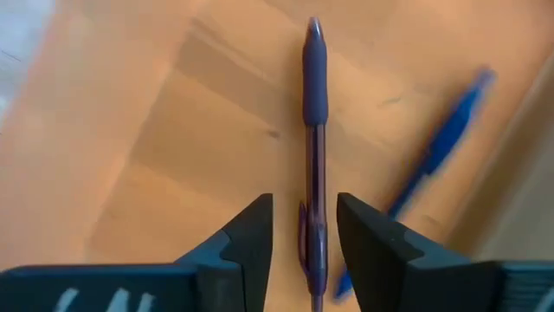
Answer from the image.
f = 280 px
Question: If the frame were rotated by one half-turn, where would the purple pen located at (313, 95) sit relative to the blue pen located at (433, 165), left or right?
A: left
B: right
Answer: B: right

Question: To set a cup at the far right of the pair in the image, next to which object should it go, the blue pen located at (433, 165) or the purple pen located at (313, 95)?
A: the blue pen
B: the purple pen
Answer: A: the blue pen

